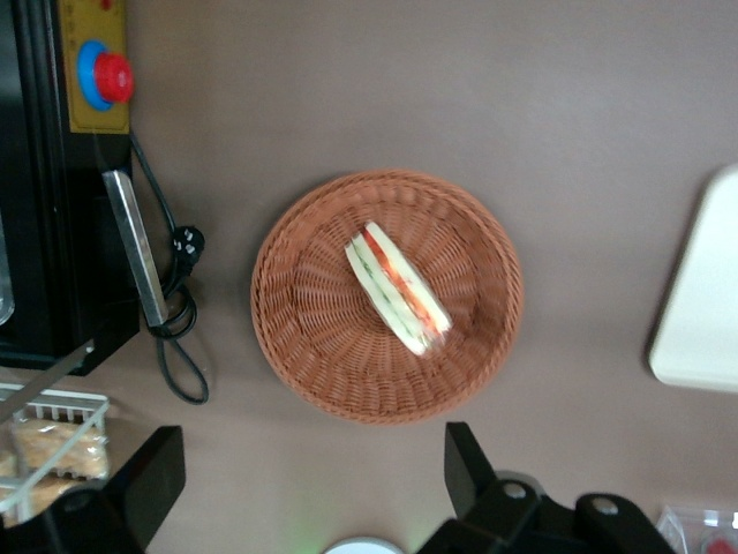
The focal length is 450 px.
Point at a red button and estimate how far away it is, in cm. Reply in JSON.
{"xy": [117, 79], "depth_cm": 39.8}
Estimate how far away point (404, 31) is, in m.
0.451
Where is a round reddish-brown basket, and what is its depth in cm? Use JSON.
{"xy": [313, 335], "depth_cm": 53.8}
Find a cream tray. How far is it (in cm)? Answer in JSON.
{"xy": [703, 324], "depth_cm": 54.8}
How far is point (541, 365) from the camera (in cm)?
56.6
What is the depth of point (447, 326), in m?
0.412
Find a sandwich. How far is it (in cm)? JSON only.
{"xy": [394, 290], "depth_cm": 43.9}
